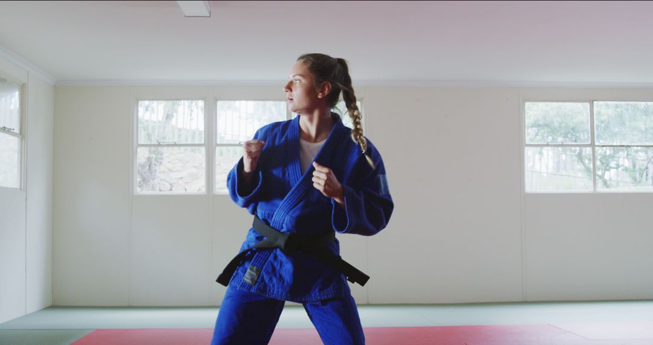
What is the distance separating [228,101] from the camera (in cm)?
561

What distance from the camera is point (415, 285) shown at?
553cm

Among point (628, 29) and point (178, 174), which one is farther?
point (178, 174)

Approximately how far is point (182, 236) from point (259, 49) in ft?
6.69

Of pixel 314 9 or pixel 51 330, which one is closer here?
pixel 314 9

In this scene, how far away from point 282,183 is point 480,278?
4.32 metres

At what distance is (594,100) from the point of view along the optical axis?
5.86m

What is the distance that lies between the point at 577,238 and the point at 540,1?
10.3 ft

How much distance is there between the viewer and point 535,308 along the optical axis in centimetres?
522

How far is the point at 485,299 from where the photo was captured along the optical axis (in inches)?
220

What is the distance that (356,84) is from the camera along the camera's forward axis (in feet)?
18.2

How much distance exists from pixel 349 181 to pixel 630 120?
5240 millimetres

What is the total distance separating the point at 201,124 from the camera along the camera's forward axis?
556 cm

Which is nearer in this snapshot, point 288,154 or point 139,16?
point 288,154

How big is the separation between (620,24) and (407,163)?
230 centimetres

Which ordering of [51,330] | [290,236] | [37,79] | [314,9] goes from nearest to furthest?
1. [290,236]
2. [314,9]
3. [51,330]
4. [37,79]

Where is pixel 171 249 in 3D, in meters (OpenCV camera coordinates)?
(-1.48, 0.73, 5.43)

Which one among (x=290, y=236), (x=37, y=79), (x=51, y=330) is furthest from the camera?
(x=37, y=79)

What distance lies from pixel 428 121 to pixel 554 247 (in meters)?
1.78

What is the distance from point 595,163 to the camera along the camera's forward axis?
5.86 m

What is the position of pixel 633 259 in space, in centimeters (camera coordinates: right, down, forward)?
(311, 88, 577)

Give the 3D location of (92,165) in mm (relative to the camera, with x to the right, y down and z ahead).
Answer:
(-2255, -67, 5500)

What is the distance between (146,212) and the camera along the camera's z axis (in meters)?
5.46
